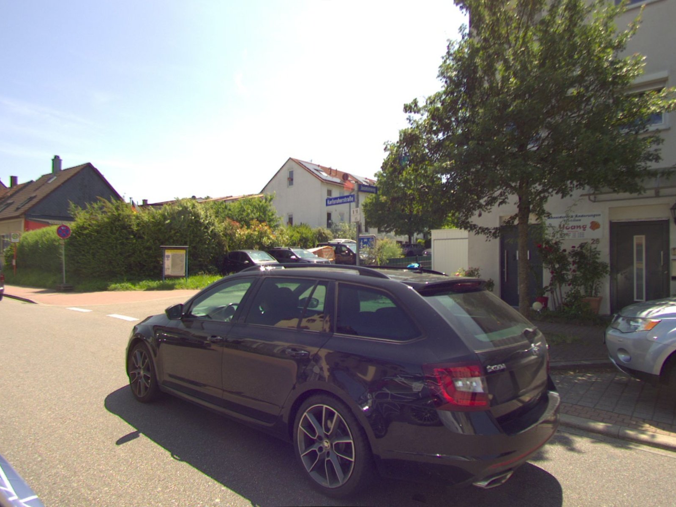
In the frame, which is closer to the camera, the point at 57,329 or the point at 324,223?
the point at 57,329

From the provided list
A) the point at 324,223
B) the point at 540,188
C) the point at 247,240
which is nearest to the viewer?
the point at 540,188

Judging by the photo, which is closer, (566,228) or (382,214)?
(566,228)

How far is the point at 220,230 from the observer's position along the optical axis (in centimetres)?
2227

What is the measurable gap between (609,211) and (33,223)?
35899 millimetres

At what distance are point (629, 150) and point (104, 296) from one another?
17.2 m

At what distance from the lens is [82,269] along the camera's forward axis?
63.5 feet

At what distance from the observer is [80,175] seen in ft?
115

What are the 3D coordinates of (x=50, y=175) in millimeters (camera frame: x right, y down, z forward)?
(-27494, -7287, 39733)

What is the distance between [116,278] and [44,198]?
64.5 ft

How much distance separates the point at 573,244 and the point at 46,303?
16.9 metres

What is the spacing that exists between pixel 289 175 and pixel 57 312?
43307 millimetres

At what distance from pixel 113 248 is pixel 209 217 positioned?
4.78 m

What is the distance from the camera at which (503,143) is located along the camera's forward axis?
6117 millimetres

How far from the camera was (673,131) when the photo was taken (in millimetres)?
8911

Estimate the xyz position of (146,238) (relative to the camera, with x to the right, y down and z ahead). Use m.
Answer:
(-9.00, -0.66, 19.62)

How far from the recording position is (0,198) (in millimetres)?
44490

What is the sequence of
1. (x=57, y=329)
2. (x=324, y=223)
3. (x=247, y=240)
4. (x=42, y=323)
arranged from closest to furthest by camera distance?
(x=57, y=329)
(x=42, y=323)
(x=247, y=240)
(x=324, y=223)

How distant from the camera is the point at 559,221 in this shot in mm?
10203

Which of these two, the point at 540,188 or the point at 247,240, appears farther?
the point at 247,240

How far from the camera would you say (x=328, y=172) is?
57.4 metres

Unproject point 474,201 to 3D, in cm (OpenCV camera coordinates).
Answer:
(254, -94, 791)

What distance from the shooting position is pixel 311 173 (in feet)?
170
